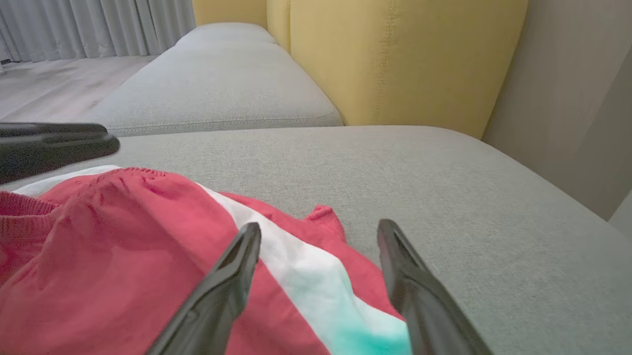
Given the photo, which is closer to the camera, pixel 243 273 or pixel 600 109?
pixel 243 273

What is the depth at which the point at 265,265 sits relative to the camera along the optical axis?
0.440 feet

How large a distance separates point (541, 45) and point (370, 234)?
58.5cm

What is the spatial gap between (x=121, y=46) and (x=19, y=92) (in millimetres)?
1391

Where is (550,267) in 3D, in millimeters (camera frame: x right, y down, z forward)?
(187, 71, 220)

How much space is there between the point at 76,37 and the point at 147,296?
13.079 feet

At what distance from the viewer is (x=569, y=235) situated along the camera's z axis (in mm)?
258

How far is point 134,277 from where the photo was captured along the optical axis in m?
0.148

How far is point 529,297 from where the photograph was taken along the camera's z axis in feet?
0.636

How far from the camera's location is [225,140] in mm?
390

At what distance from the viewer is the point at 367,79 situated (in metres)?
0.608

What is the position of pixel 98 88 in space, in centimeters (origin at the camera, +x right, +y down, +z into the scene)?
(-152.2, -62.0, 203.8)

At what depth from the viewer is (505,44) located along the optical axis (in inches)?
22.76

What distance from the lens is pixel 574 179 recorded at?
0.534m

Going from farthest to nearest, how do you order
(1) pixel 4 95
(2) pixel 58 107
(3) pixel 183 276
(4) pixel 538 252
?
(1) pixel 4 95, (2) pixel 58 107, (4) pixel 538 252, (3) pixel 183 276

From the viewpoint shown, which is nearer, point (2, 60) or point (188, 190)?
point (188, 190)

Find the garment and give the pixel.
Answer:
(92, 255)

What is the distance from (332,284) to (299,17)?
1337 millimetres
